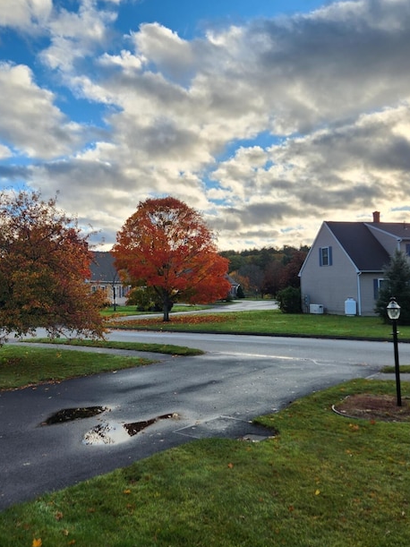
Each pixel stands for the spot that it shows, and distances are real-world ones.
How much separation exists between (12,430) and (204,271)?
2380 centimetres

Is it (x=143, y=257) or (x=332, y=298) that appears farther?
(x=332, y=298)

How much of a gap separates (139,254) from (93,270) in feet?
111

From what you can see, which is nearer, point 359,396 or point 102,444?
point 102,444

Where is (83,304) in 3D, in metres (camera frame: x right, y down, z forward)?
(-3.55, 0.92, 13.10)

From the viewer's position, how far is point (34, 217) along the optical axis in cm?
1344

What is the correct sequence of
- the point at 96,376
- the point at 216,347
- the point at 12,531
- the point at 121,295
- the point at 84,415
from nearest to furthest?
the point at 12,531 < the point at 84,415 < the point at 96,376 < the point at 216,347 < the point at 121,295

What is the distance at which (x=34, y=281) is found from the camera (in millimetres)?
12323

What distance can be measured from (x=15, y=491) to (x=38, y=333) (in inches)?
895

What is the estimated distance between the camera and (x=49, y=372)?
1211 cm

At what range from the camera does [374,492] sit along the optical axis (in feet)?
15.5

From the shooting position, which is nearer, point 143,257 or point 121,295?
point 143,257

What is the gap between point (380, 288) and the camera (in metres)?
28.9

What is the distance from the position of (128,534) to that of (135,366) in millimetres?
9627

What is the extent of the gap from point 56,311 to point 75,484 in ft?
27.6

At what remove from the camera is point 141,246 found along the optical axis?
29.5 m

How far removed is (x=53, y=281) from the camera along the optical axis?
12.8 metres

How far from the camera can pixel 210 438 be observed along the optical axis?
656 cm

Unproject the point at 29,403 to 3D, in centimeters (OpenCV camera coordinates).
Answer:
(-354, 261, 899)

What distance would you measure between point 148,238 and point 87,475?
24.7 meters

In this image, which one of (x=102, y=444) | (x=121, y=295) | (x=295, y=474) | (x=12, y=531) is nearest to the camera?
(x=12, y=531)

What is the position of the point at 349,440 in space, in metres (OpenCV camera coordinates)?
(2.00, 2.31, 6.42)

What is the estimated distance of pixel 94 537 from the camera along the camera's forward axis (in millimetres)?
3862
